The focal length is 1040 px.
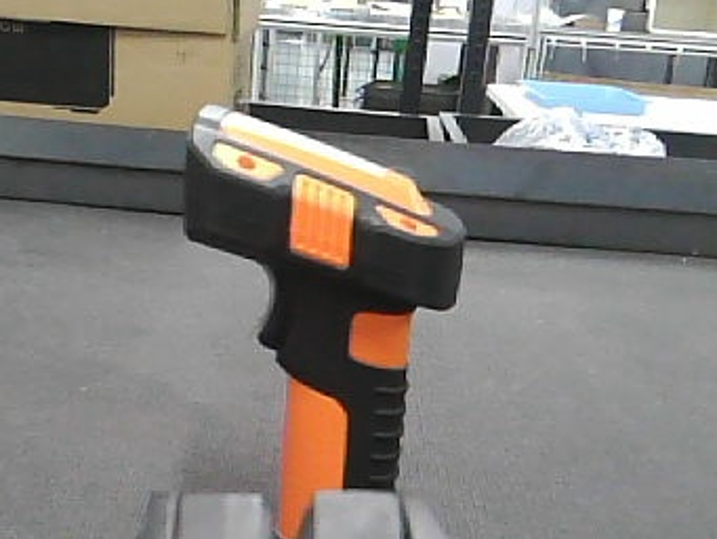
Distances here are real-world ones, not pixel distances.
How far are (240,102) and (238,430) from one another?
1.810 ft

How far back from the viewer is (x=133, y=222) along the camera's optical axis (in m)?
0.895

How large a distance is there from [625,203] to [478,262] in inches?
6.36

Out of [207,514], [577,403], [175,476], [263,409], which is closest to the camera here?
[207,514]

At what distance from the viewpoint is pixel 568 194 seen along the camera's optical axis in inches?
36.67

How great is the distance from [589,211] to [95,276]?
44.2 cm

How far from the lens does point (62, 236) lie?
835 millimetres

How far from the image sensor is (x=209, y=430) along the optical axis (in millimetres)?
526

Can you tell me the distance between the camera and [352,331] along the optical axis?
35.7cm

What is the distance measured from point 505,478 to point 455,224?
19.8 centimetres

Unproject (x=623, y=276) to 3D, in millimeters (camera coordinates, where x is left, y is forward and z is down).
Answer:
(-212, 855, 6)

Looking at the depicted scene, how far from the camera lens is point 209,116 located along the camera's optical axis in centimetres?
34.8

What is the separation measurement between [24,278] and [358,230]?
0.458 metres

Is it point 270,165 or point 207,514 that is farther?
point 270,165

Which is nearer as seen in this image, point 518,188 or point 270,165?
point 270,165

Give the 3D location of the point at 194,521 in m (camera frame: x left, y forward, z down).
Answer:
(0.017, 0.107, 0.026)

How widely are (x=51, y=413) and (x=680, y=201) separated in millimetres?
612

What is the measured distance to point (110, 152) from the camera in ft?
3.026

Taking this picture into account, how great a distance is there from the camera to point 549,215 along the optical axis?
3.075 feet

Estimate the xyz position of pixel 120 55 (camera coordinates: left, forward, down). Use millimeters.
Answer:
(216, 936, -195)

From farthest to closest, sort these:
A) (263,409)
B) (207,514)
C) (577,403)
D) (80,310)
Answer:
(80,310), (577,403), (263,409), (207,514)

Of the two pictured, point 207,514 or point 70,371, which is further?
point 70,371

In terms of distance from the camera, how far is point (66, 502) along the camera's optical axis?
1.464 ft
